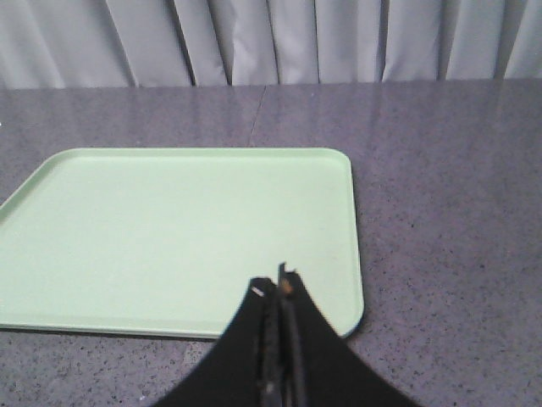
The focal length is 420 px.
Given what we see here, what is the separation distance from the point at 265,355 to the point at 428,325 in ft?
0.91

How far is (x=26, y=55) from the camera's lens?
742 mm

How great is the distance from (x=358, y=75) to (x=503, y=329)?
49.2 cm

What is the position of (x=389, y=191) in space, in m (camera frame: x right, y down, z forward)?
(0.130, -0.003, 0.450)

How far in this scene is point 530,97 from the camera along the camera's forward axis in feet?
1.99

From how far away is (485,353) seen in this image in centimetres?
29.6

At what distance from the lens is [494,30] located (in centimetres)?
62.7

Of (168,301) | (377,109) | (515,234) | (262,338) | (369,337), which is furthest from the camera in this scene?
(377,109)

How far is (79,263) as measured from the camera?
1.270ft

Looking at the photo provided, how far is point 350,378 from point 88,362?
30.0 cm

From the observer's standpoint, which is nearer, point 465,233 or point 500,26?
point 465,233

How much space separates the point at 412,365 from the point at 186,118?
1.506ft

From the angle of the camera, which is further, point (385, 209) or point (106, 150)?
point (106, 150)

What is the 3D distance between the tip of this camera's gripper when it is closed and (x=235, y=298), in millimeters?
236

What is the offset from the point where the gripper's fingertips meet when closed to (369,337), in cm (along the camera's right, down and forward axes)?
(7.2, 7.5, 19.5)

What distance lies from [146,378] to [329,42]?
55.9cm

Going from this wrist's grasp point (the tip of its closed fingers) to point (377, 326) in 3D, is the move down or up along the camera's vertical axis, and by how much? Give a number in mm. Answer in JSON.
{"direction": "down", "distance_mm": 69}

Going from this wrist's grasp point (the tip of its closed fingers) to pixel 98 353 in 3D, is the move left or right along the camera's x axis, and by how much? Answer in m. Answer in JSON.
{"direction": "left", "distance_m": 0.130}

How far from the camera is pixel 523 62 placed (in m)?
0.65

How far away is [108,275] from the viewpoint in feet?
1.23

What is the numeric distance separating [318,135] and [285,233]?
20.0 centimetres

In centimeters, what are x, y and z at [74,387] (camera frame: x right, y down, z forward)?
(-13.6, 13.7, 29.6)

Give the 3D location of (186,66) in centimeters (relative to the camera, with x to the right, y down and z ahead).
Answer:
(-14.1, -22.0, 72.6)

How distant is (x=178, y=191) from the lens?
46.2 cm

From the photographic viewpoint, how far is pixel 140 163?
0.52m

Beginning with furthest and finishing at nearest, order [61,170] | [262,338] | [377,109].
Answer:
[377,109]
[61,170]
[262,338]
